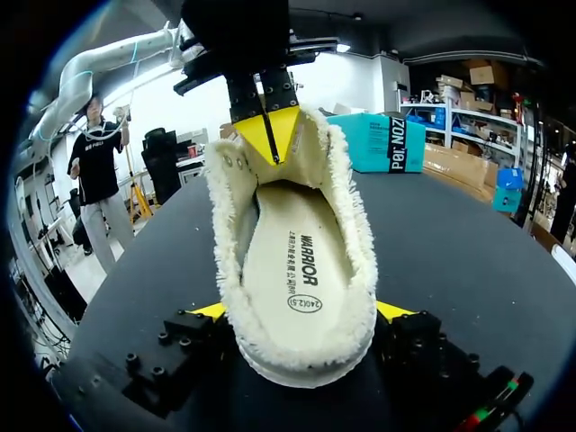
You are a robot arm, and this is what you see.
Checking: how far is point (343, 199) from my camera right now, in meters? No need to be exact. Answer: Roughly 0.10 meters.
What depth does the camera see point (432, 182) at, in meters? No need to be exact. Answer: Somewhere near 0.39 meters.
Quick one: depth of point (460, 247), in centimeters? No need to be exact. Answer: Point (460, 247) sits about 16 centimeters away.
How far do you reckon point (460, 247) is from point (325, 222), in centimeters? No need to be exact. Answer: Roughly 17 centimeters in a straight line.
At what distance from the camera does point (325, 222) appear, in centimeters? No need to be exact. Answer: Depth: 13 centimeters.
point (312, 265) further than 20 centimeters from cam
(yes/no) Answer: No.
